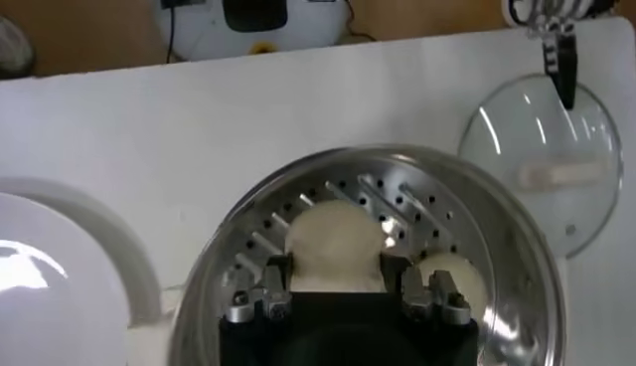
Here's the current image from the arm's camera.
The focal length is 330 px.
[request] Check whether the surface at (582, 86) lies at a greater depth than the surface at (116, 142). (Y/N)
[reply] Y
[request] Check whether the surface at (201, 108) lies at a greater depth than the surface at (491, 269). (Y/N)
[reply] Y
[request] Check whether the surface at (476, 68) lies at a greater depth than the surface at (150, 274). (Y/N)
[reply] Y
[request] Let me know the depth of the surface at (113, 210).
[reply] 39.4 cm
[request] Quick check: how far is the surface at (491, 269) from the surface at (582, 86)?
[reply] 38.8 cm
